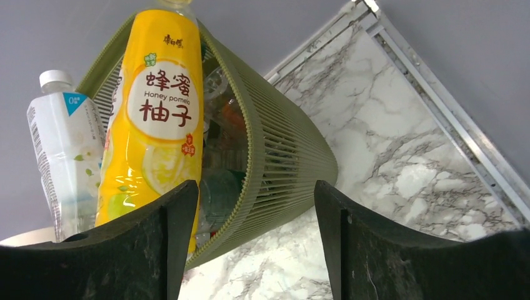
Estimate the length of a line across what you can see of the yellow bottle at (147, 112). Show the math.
Physical size ~ 5.9 cm
Edge pixels: (112, 109), (202, 118)
Size in the image = sqrt((202 - 112)**2 + (118 - 109)**2) = 90 px
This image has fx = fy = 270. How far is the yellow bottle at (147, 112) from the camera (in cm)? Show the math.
Distance from the camera = focal length * physical size / size in the image = 270 * 5.9 / 90 = 17.7 cm
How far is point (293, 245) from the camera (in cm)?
48.0
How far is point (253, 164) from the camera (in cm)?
18.7
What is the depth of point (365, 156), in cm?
43.4
